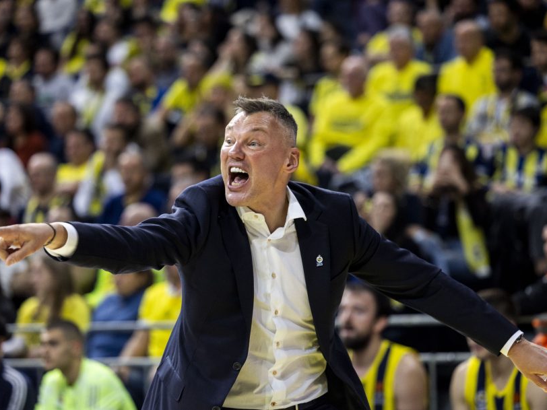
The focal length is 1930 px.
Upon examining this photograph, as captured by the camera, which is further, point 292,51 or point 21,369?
point 292,51

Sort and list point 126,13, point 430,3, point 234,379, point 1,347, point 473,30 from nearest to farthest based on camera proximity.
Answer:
1. point 234,379
2. point 1,347
3. point 473,30
4. point 430,3
5. point 126,13

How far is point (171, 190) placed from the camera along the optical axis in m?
18.2

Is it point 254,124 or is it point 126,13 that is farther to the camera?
point 126,13

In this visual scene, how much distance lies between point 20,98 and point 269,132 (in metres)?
18.8

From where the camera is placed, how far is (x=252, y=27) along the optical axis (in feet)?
87.3

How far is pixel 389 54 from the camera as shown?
70.0 ft

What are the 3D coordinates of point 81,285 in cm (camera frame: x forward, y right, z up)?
(1844, -183, -76)

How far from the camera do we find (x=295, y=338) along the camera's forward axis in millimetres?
7801

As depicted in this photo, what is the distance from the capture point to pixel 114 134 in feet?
68.3

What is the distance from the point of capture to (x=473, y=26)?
19.4 m

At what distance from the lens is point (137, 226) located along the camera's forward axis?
23.5ft

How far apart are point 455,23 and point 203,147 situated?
3366mm

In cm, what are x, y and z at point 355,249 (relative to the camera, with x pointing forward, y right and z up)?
(792, 33, -18)

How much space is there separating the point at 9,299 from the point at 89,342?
206 centimetres

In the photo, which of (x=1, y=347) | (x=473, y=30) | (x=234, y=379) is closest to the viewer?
(x=234, y=379)

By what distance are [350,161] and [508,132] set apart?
9.29 feet

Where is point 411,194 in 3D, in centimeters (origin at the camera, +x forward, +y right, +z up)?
(1669, 119, 9)

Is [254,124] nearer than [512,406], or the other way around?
[254,124]

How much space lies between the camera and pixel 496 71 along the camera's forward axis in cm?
1810

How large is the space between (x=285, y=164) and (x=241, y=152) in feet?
0.84

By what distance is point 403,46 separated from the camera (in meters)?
20.6

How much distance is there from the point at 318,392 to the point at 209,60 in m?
17.0
